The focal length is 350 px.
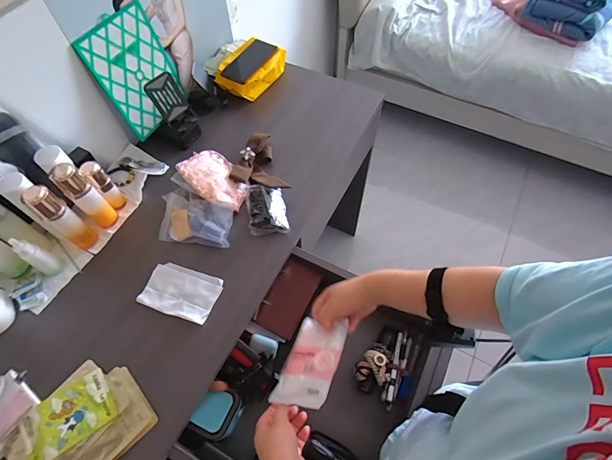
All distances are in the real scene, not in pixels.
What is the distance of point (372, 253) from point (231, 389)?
1.111 metres

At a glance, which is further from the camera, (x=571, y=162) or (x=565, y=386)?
(x=571, y=162)

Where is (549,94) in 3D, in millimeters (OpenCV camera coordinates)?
(1008, -559, 1454)

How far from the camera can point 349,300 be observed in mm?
558

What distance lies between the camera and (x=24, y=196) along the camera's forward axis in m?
0.574

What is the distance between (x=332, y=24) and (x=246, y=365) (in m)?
1.717

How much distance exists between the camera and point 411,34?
5.056 ft

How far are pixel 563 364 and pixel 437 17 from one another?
1.733 m

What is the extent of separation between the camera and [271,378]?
0.625 metres

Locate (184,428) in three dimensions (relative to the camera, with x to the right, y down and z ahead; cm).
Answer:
(-20.2, 33.0, 58.3)

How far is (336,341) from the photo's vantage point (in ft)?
1.787

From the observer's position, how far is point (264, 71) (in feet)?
2.953

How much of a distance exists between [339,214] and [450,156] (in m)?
0.712

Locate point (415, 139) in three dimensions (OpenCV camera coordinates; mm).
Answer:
(561, -464, 1797)

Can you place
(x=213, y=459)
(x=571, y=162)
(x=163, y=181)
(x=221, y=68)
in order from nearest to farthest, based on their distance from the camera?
1. (x=213, y=459)
2. (x=163, y=181)
3. (x=221, y=68)
4. (x=571, y=162)

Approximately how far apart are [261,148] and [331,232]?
2.781 feet

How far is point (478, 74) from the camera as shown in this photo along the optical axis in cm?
151.8

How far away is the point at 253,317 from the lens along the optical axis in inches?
26.84

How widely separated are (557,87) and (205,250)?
1556mm

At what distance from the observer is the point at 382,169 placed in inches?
79.69

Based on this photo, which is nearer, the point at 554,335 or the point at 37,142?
the point at 554,335

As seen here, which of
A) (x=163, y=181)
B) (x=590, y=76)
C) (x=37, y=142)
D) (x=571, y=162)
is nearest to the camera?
(x=37, y=142)

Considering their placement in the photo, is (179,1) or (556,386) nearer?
(556,386)
